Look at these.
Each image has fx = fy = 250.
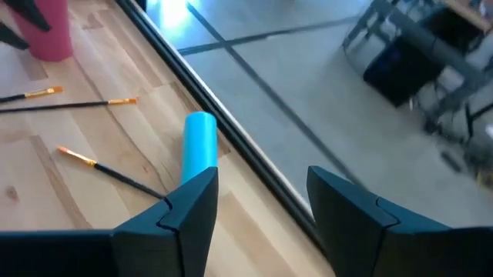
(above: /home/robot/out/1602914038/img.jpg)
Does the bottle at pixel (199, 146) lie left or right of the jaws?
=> left
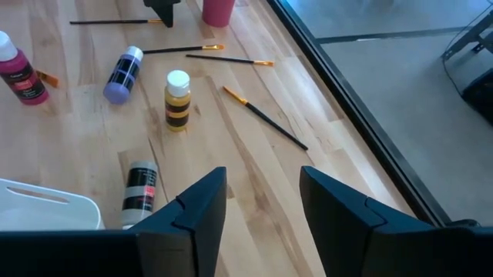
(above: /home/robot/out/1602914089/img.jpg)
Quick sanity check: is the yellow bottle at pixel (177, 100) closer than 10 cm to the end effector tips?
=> no
